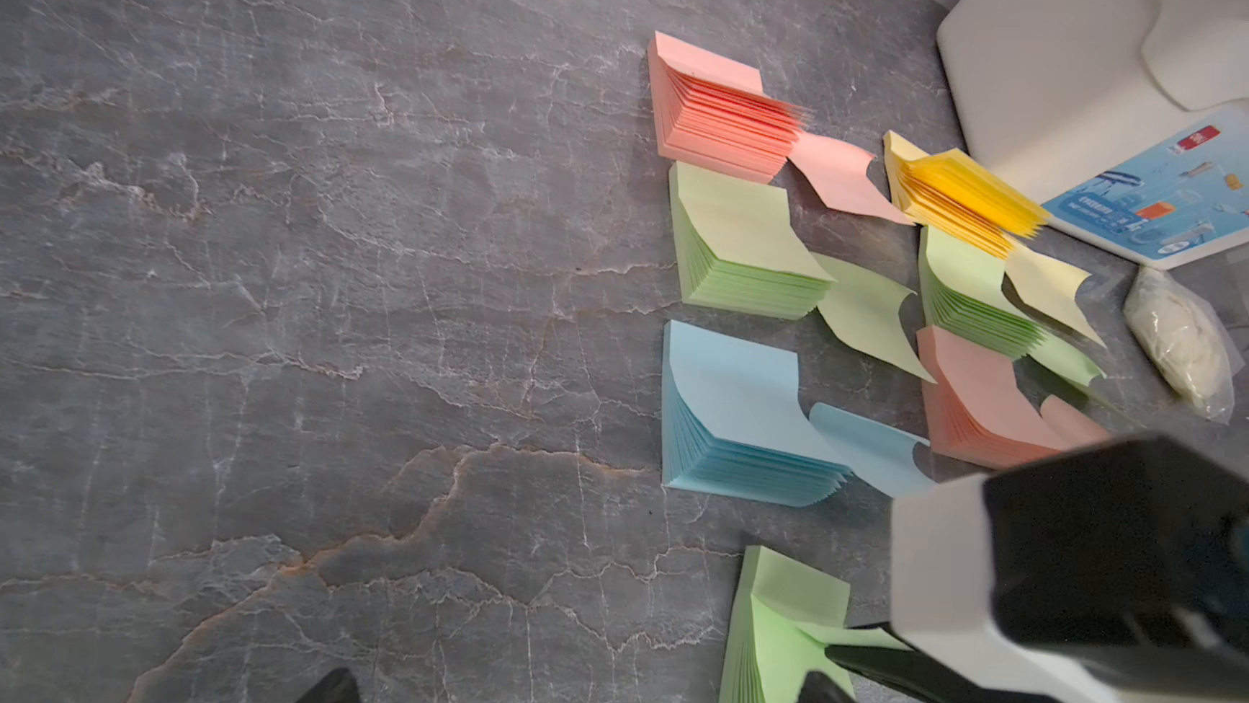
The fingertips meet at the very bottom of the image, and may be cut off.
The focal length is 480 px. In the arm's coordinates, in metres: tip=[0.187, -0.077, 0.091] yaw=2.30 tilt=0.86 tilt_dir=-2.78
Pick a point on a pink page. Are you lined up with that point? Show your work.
Pink page: at (830, 162)
Spot straight below the gripper: (480, 652)
Error right in the picture ≈ 0.215 m
Error up in the picture ≈ 0.269 m
Picture right, in the arm's axes = (cos(yaw), sin(yaw)) = (cos(2.30), sin(2.30)) = (-0.666, 0.746)
Picture up, in the arm's axes = (-sin(yaw), cos(yaw)) = (-0.746, -0.666)
Move = error right × picture right + error up × picture up = 0.215 × (-0.666, 0.746) + 0.269 × (-0.746, -0.666) = (-0.344, -0.019) m
New position = tip + move = (0.187, -0.077) + (-0.344, -0.019) = (-0.157, -0.096) m
Length of the move = √((-0.344)² + (-0.019)²) = 0.345 m
Lined up (within 0.02 m)? 0.345 ≥ 0.02, so no
